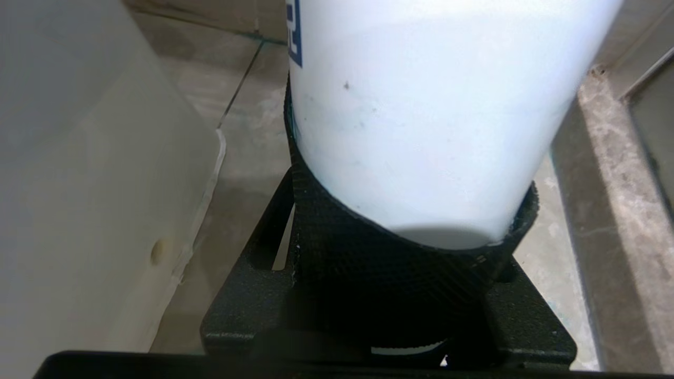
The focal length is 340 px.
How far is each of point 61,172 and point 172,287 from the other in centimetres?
11.7

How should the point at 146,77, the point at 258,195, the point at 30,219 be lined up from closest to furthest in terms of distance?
the point at 30,219
the point at 146,77
the point at 258,195

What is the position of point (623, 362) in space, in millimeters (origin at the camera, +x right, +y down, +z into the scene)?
(179, 107, 209)

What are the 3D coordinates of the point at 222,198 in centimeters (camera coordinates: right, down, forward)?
(-9.1, 0.6, 26.9)

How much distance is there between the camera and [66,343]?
0.15 m

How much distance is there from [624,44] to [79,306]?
42.6cm

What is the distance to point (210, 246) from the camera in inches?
9.76

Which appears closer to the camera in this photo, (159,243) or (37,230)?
(37,230)

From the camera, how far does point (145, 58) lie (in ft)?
0.57

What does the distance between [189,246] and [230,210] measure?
0.04 m

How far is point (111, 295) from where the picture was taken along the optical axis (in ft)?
0.57

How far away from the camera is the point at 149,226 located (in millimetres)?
198

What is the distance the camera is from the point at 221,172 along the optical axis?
281mm

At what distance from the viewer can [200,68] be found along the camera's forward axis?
13.61 inches

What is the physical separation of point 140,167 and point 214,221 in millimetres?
84

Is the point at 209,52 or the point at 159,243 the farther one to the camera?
the point at 209,52

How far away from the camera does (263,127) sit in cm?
31.1

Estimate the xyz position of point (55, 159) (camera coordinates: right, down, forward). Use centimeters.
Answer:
(-11.1, -1.3, 13.2)

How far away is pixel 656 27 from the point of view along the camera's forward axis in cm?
27.2

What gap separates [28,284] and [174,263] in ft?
0.33

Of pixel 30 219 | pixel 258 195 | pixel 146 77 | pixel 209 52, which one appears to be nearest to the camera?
pixel 30 219

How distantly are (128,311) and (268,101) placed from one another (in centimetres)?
21.5

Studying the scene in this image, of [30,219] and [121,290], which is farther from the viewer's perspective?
[121,290]
